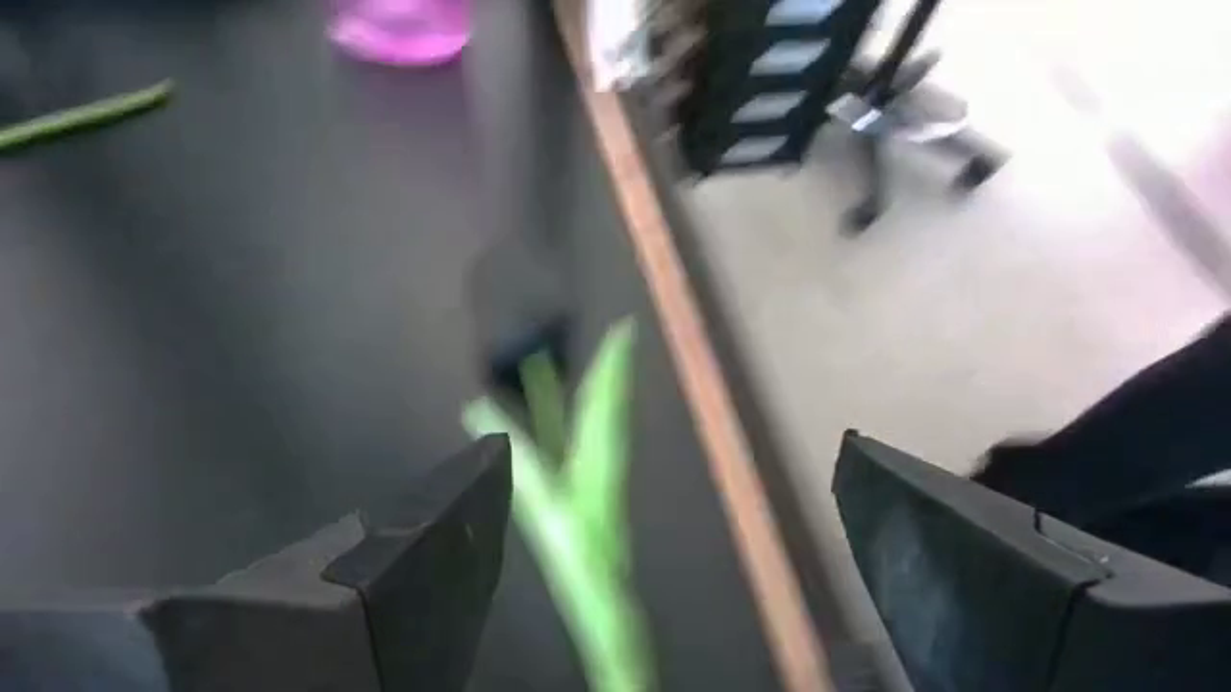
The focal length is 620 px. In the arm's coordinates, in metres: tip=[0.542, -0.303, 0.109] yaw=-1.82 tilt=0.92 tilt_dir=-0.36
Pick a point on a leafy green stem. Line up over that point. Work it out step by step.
Leafy green stem: at (576, 510)
Where the gripper would land: (608, 586)
Offset right in the image ~ -0.011 m
Offset up in the image ~ 0.024 m
Image right, in the arm's axes = (cos(yaw), sin(yaw)) = (cos(-1.82), sin(-1.82)) = (-0.247, -0.969)
Image up, in the arm's axes = (-sin(yaw), cos(yaw)) = (0.969, -0.247)
Move = offset right * image right + offset up * image up = -0.011 * (-0.247, -0.969) + 0.024 * (0.969, -0.247) = (0.026, 0.005) m
Target = tip + move = (0.542, -0.303) + (0.026, 0.005) = (0.568, -0.298) m
Length of the move = sqrt(0.026**2 + 0.005**2) = 0.026 m
Lined up before moving (within 0.02 m)? 0.026 >= 0.02, so no
